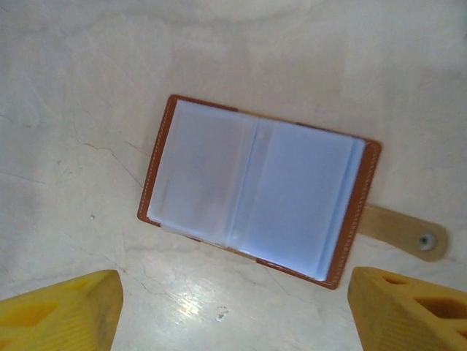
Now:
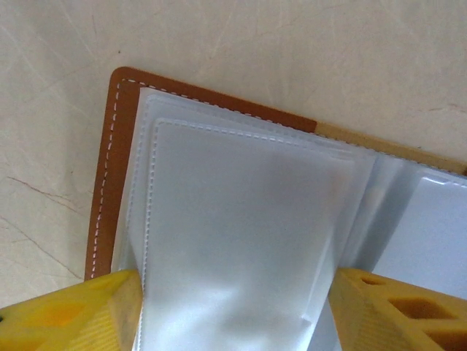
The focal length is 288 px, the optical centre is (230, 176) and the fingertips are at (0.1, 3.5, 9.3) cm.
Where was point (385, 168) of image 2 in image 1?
[262, 123]
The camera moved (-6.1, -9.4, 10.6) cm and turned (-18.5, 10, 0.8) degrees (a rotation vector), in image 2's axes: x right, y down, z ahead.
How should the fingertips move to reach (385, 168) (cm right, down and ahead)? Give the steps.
Match in image 1: (262, 123)
Lens distortion: small
Corrected for the turn = (262, 123) rotated by (18.5, -10, -0.8) degrees = (210, 17)
Parallax in x = 210 − 385 = -175 px
Pixels from centre = 210 − 230 = -20 px
Depth = (focal length × move right − pixels from centre × move ahead) ÷ parallax = (288 × (-6.1) − (-20) × 10.6) ÷ (-175) = (-1756.8 − (-212)) ÷ (-175) = -1544.8 ÷ (-175) = 8.8 cm
Right of the camera = (x − centre x) × depth ÷ focal length = (385 − 230) × 8.8 ÷ 288 = 4.7 cm
Down from the camera = (y − centre y) × depth ÷ focal length = (168 − 176) × 8.8 ÷ 288 = -0.2 cm
From the fingertips = (right, down, depth) − fingertips = (4.7, -0.2, 8.8) − (0.1, 3.5, 9.3) = (4.6, -3.7, -0.5) cm
Between the fingers? no
